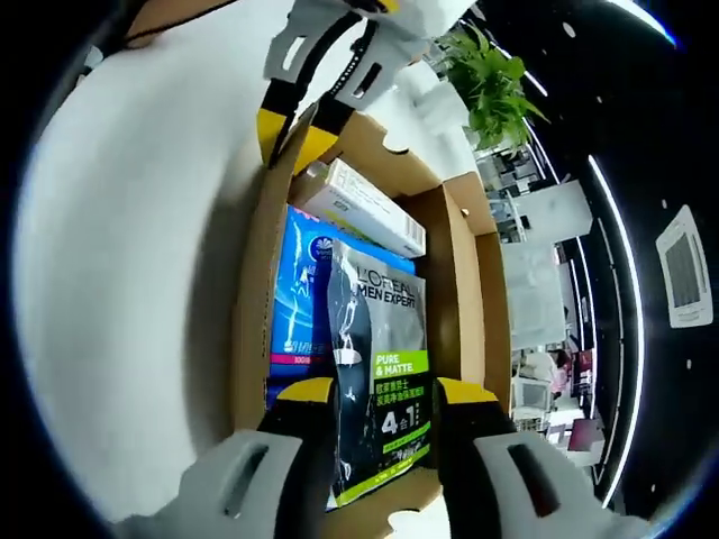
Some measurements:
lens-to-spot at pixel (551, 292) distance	79 cm
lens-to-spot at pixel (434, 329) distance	20 cm
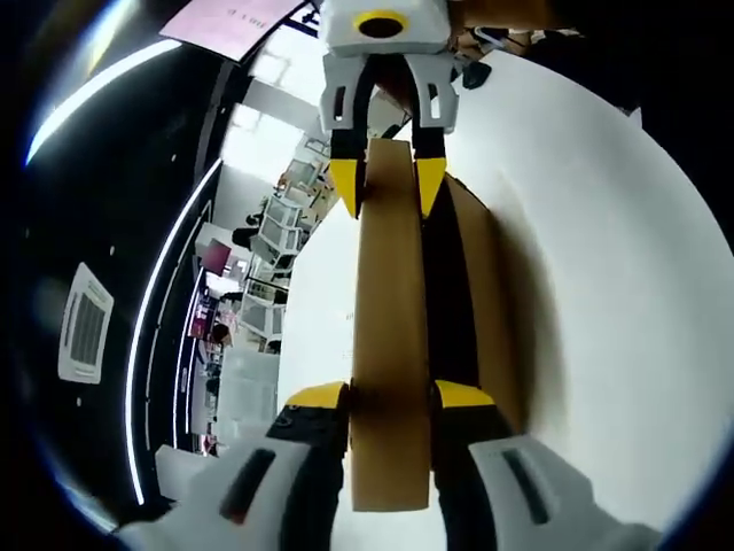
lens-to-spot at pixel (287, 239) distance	278 cm
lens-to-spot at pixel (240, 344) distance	211 cm
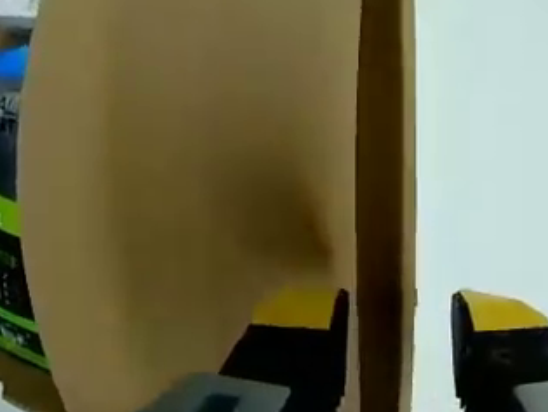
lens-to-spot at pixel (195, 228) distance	14 cm
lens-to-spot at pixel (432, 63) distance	20 cm
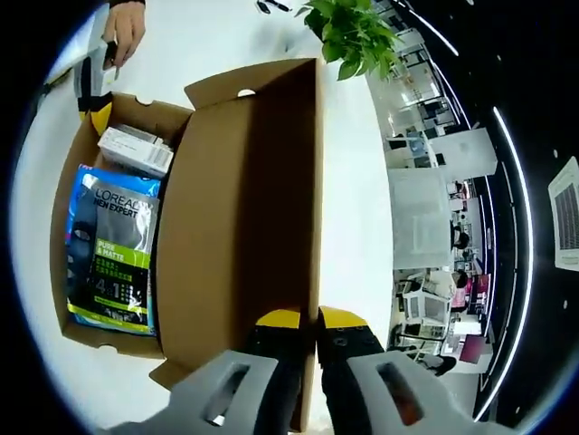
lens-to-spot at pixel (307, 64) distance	15 cm
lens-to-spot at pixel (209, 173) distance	16 cm
